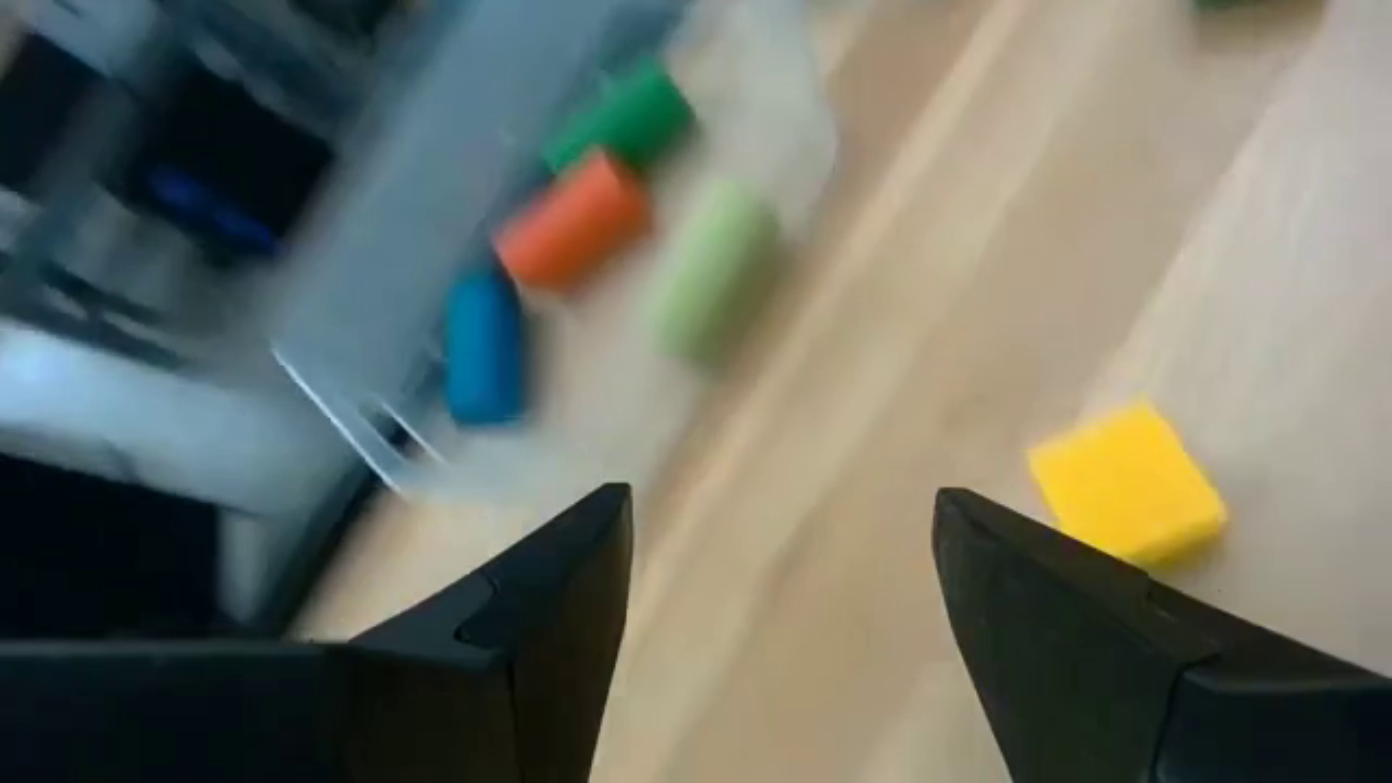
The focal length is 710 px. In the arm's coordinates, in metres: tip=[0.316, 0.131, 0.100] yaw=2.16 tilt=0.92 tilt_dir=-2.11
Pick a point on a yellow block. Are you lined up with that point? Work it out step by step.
Yellow block: pixel (1127, 483)
Going straight down, the gripper lands at: (935, 614)
Error right in the picture ≈ 0.052 m
Error up in the picture ≈ 0.018 m
Picture right, in the arm's axes = (cos(yaw), sin(yaw)) = (cos(2.16), sin(2.16)) = (-0.556, 0.831)
Picture up, in the arm's axes = (-sin(yaw), cos(yaw)) = (-0.831, -0.556)
Move = error right × picture right + error up × picture up = 0.052 × (-0.556, 0.831) + 0.018 × (-0.831, -0.556) = (-0.044, 0.033) m
Goal = tip + move = (0.316, 0.131) + (-0.044, 0.033) = (0.272, 0.164) m
Distance to move = √((-0.044)² + 0.033²) = 0.055 m
Lined up (within 0.02 m)? 0.055 ≥ 0.02, so no
